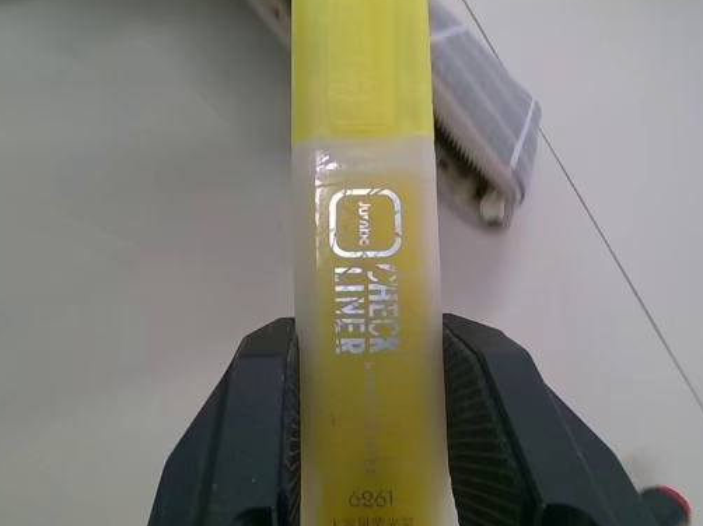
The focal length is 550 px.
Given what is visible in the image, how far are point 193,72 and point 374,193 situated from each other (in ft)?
0.439

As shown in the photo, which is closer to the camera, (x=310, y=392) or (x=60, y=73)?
(x=310, y=392)

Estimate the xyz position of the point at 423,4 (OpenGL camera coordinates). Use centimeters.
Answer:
(1.3, 4.7, -10.2)

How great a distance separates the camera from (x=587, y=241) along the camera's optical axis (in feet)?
0.894

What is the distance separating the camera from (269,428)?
0.065 meters

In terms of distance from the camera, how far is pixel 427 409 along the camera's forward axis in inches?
3.43

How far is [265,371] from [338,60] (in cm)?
5.5

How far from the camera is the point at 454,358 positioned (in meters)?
0.084

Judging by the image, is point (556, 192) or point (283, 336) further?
point (556, 192)

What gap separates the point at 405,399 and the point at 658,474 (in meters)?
0.201

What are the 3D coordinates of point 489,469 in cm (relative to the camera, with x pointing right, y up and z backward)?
(1.7, -2.5, -6.7)

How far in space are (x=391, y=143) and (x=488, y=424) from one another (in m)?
0.049

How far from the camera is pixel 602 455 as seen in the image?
64mm

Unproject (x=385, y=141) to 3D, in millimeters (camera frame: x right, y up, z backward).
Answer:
(6, 20, -94)

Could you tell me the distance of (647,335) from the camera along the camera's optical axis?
0.877 ft

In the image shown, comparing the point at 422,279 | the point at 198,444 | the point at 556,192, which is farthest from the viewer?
the point at 556,192

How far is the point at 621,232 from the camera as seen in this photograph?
288 millimetres

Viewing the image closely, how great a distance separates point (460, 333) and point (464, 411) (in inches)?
0.49

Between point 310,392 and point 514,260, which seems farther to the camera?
point 514,260

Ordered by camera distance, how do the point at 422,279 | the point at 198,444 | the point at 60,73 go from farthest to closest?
the point at 60,73
the point at 422,279
the point at 198,444

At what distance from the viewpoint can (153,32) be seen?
0.642ft

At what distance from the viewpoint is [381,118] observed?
0.095 m
